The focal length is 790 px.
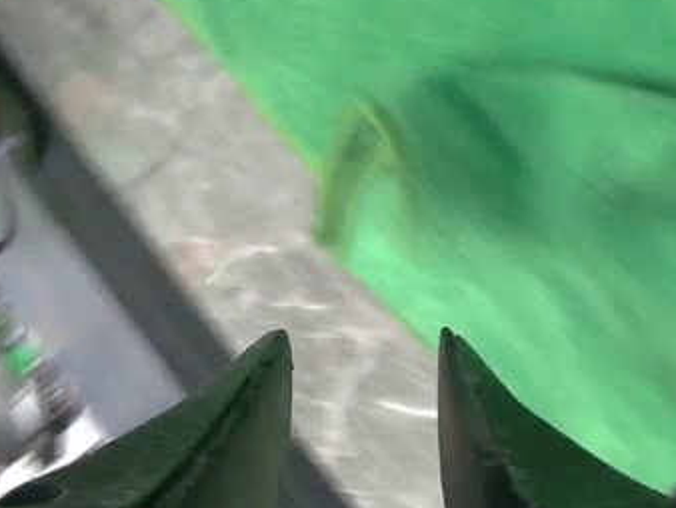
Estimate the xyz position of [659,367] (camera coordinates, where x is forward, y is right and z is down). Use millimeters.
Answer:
(203, 85, 30)

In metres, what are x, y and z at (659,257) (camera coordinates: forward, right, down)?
(0.185, 0.078, 0.001)

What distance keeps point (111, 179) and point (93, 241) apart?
0.082 m

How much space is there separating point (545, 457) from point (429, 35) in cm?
14.6

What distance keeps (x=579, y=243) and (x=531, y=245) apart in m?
0.017

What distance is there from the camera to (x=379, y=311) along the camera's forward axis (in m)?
0.300

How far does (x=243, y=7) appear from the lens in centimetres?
26.7

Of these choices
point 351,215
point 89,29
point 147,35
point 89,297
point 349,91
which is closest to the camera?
point 349,91

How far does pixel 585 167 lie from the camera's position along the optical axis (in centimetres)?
18.9

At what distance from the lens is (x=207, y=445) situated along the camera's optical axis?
3.66 inches

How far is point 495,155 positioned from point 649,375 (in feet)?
0.239

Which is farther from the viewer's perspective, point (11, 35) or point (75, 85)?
point (11, 35)

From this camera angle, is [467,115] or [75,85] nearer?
[467,115]

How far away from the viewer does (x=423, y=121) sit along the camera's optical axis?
22.7cm

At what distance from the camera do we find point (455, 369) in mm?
123

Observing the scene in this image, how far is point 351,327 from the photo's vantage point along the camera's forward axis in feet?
1.062

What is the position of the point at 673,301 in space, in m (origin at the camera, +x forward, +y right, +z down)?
(0.188, 0.083, 0.012)

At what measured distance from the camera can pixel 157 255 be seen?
457mm

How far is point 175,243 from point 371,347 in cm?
15.7

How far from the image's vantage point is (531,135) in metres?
0.197

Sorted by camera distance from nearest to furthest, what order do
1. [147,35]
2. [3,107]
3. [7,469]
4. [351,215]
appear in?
[351,215]
[147,35]
[3,107]
[7,469]

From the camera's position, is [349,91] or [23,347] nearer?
[349,91]

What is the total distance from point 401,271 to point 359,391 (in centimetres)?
9.2
